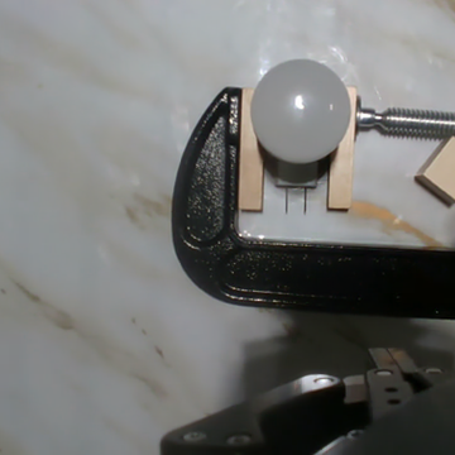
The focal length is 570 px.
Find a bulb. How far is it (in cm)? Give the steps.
Position in the image: (300, 103)
Endpoints: (300, 60), (300, 162)
Size in pixels = 162 − 60 = 102 px
Actual size ≈ 4.8 cm
Distance from the camera = focal length × actual size ÷ size in pixels = 570 × 4.8 ÷ 102 = 26.8 cm
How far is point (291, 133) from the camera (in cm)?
27.3
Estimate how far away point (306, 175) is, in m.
0.365
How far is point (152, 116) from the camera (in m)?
0.379
